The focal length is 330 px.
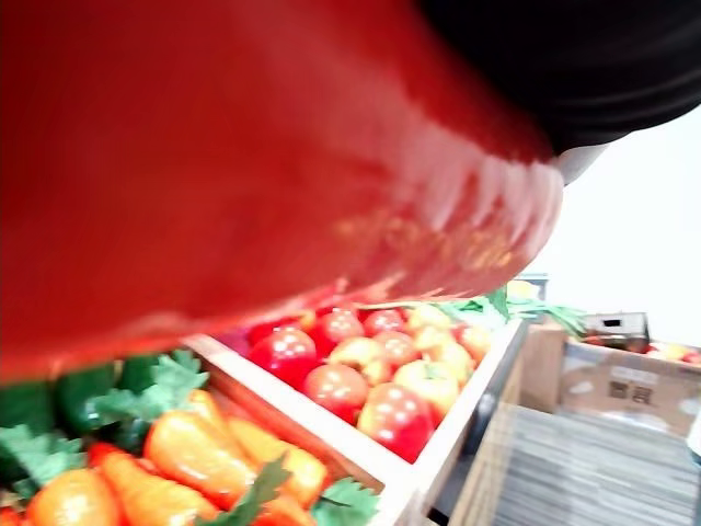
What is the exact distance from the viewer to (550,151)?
0.479 feet

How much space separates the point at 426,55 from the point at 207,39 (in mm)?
53

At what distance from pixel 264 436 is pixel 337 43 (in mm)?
286

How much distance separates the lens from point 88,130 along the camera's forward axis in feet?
0.151

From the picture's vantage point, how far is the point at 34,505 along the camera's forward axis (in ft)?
0.603

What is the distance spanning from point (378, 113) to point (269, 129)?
26 mm

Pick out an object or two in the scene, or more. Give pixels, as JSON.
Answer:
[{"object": "cardboard box", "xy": [631, 378]}]

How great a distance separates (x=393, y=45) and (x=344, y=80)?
17 mm

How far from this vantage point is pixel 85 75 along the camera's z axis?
0.145 ft

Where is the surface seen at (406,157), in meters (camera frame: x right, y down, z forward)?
(0.012, -0.030, 0.085)

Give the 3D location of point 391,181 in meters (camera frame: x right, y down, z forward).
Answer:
(0.008, -0.024, 0.085)

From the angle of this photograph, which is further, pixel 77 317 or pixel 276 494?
pixel 276 494

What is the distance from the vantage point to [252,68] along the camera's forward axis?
0.187 feet

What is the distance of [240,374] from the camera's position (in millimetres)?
305

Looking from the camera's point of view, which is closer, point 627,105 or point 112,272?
point 112,272

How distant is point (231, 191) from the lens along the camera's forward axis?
61 millimetres

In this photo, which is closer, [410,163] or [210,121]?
[210,121]

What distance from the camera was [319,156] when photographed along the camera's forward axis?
69 millimetres
